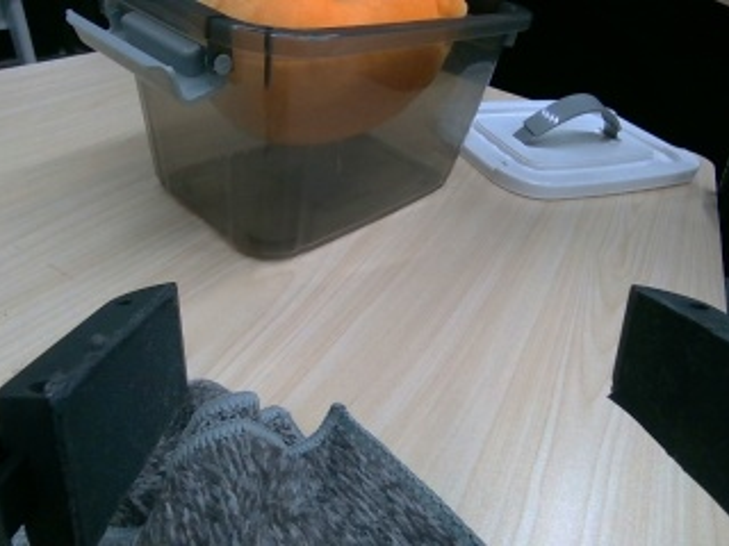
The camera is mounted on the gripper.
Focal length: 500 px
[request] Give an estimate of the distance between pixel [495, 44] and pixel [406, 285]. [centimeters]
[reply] 16.0 cm.
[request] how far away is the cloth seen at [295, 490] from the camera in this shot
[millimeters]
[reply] 155 mm.
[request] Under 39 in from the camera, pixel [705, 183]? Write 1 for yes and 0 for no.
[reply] 1
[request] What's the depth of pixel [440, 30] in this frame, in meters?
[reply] 0.252 m.
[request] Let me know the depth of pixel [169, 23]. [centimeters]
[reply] 21.6 cm.
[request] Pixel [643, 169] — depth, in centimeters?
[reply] 44.4 cm.
